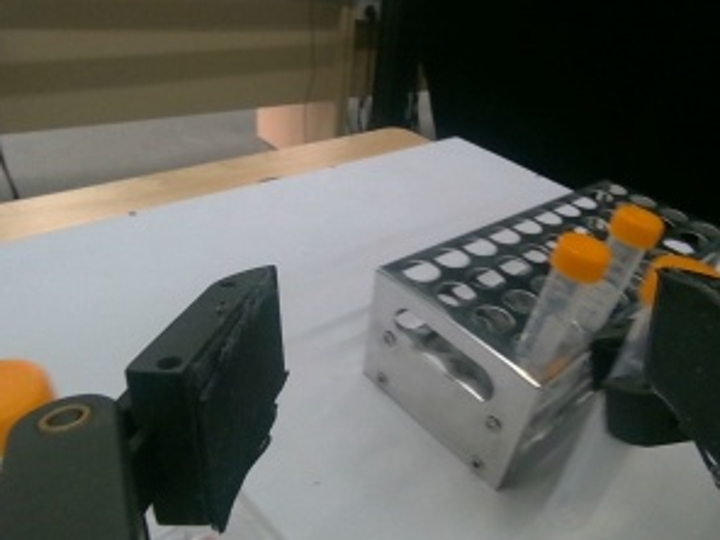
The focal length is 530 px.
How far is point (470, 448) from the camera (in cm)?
25.8
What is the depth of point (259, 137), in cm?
231.6
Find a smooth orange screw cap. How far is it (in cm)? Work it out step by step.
Pixel: (580, 256)
Opposite edges: (557, 246), (605, 269)
Size in the image = √((605 - 557)² + (269 - 246)²) = 53 px
Real size ≈ 2.0 cm
Depth = focal length · real size / size in the image = 530 · 2.0 / 53 = 20.0 cm
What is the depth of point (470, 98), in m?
1.429
